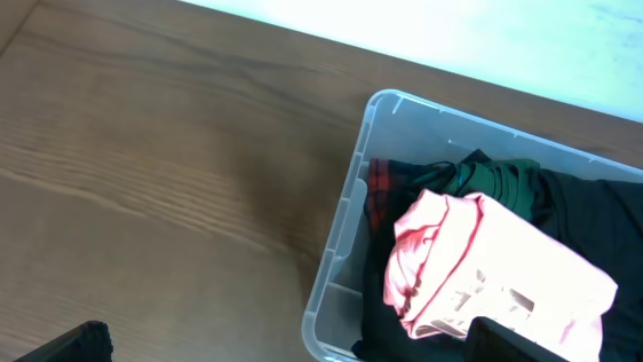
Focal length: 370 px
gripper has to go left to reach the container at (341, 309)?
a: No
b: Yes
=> a: No
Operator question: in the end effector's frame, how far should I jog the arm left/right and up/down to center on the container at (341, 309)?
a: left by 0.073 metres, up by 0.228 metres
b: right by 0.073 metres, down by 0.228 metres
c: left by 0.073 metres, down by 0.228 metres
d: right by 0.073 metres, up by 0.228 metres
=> b: right by 0.073 metres, down by 0.228 metres
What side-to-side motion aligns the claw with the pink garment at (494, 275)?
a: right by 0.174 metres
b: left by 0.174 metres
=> a: right by 0.174 metres
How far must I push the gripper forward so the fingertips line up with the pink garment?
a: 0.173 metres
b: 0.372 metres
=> a: 0.173 metres
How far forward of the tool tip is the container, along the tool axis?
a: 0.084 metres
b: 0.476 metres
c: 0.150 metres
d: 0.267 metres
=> d: 0.267 metres
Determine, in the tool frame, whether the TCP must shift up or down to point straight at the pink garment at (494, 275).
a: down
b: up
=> a: down
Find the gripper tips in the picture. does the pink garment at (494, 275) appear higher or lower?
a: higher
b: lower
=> a: higher
